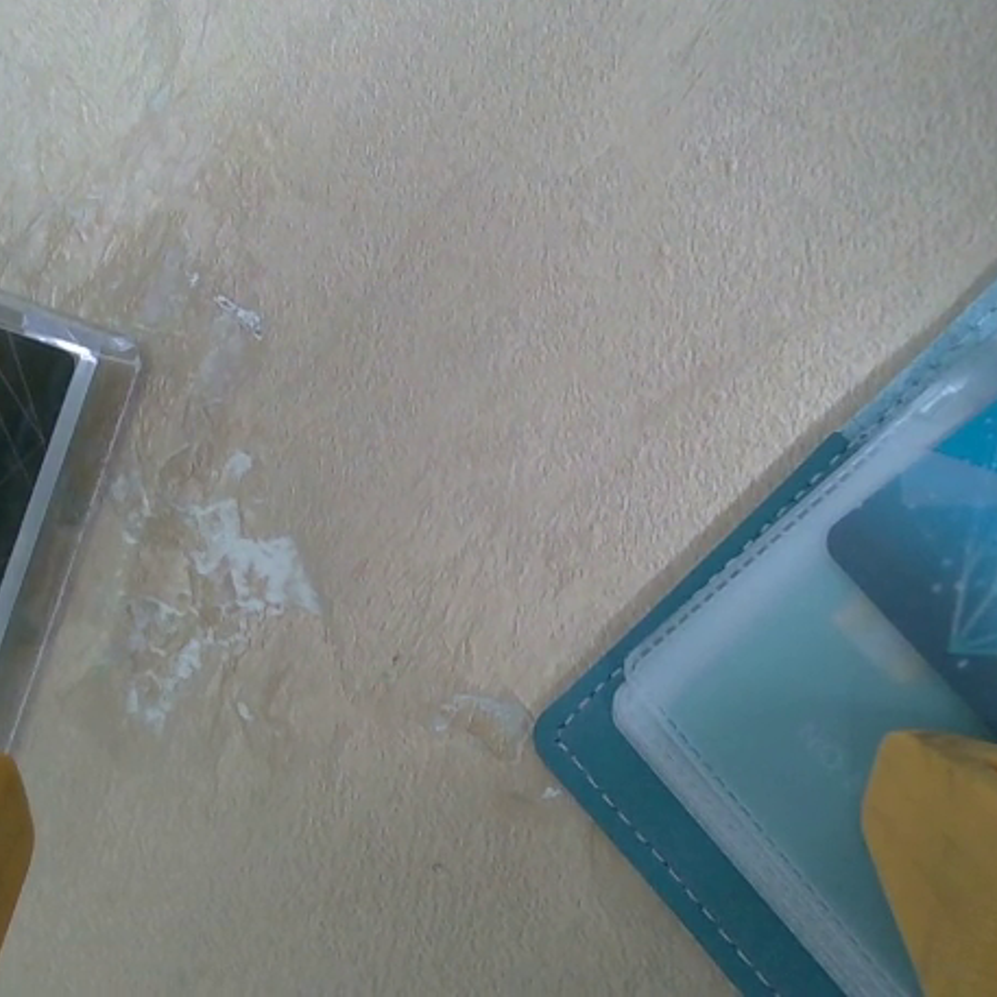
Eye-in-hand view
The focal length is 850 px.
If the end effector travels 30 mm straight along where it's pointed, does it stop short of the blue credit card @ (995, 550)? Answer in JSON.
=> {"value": false}
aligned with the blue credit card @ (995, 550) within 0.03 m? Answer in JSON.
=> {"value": false}
